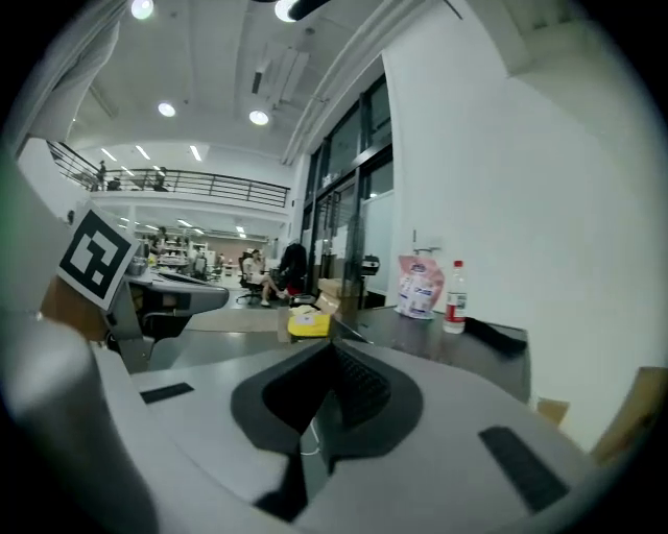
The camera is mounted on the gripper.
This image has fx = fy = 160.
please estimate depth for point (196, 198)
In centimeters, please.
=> The depth is 355.1 cm.
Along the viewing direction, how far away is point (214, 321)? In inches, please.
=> It's 76.5 in away.
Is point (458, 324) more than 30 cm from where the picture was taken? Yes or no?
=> Yes
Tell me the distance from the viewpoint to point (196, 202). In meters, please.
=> Roughly 3.585 m from the viewpoint.
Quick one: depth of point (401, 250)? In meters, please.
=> Around 1.146 m.
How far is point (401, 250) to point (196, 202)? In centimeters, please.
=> About 548.6 cm apart.
